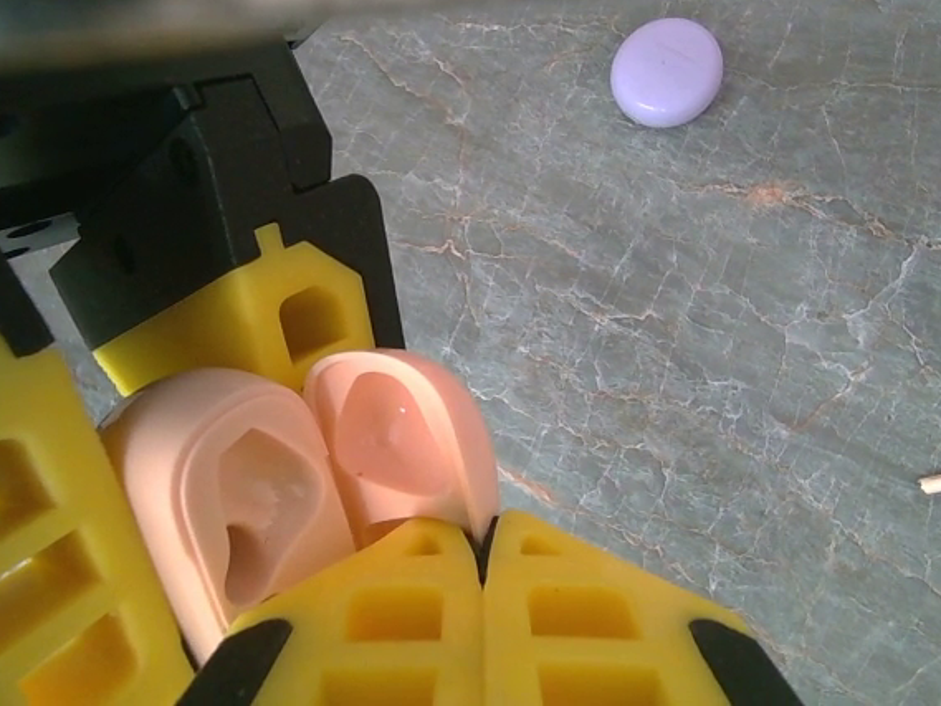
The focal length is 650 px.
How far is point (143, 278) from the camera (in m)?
0.089
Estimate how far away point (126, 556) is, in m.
0.069
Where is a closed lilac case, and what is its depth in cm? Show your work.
Pixel: (667, 70)
Endpoints: (611, 73), (721, 73)
Size in the image = 721 - 611 = 110 px
Physical size ~ 4.8 cm
Distance = focal length * physical size / size in the image = 650 * 4.8 / 110 = 28.4 cm
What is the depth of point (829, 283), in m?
0.271
